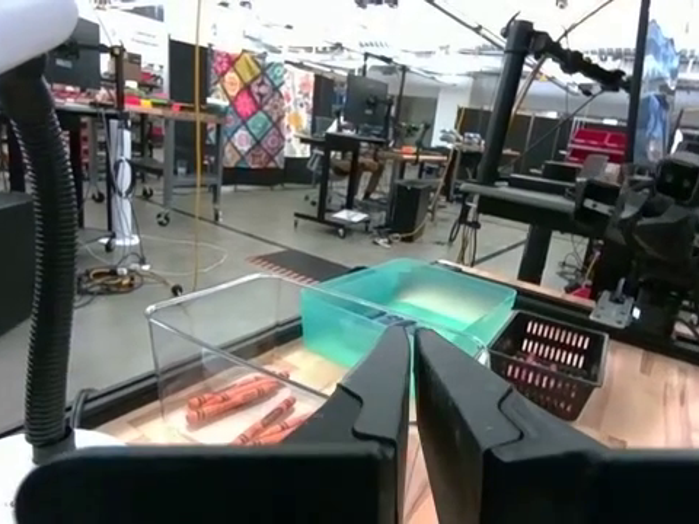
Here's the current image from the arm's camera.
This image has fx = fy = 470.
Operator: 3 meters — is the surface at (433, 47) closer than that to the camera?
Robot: No.
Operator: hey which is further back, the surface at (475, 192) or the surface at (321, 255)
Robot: The surface at (321, 255) is the more distant one.
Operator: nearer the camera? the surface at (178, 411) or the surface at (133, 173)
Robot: The surface at (178, 411) is closer.
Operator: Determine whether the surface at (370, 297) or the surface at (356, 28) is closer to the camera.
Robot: The surface at (370, 297), by the look of it.
